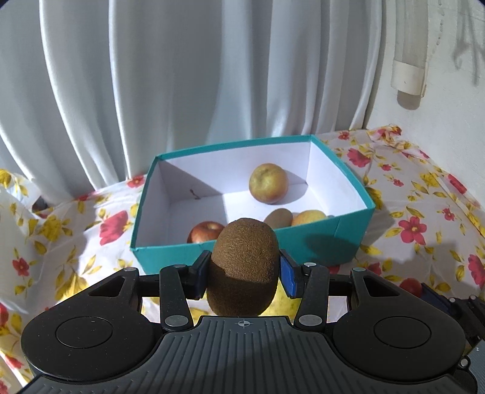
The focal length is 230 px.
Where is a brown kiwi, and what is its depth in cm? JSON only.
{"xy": [244, 261], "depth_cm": 11.6}
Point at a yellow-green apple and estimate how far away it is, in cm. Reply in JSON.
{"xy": [268, 183], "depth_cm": 37.5}
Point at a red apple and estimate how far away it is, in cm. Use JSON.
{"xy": [206, 232], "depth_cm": 30.0}
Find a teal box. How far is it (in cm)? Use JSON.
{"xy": [303, 239], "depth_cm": 24.1}
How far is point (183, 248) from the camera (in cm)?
21.8
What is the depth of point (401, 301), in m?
0.062
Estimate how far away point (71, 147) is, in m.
0.391
